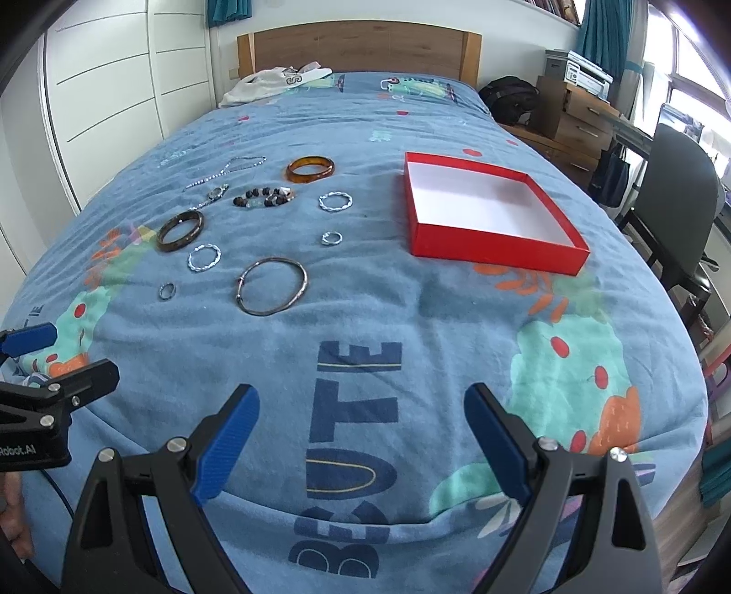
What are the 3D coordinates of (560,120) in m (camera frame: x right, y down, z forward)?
(1.174, -1.102, 1.059)

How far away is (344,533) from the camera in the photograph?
138 millimetres

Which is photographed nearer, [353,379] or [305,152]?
[353,379]

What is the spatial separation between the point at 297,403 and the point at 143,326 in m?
0.18

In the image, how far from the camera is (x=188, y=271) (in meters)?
0.26

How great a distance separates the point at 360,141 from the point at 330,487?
56.8 centimetres

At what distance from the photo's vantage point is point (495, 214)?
33.2 centimetres

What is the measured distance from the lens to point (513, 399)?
17.6 cm

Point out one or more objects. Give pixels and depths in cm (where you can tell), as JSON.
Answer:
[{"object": "black office chair", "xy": [675, 192]}, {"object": "dark bag", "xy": [510, 98], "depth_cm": 111.7}, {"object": "empty red box", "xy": [486, 212], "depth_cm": 33.3}, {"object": "white garment", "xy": [274, 84], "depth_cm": 106.3}]

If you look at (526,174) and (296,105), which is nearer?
(526,174)

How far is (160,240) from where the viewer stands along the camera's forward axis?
295 mm

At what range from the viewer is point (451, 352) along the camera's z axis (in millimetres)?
201

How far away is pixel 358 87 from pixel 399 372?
1425mm

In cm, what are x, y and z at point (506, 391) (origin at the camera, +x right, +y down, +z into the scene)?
(10.6, 6.1, 17.9)

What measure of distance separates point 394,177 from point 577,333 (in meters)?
0.31

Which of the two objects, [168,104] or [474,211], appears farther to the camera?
[168,104]

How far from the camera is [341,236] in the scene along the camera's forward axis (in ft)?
0.92

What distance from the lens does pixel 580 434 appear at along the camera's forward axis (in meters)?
0.15
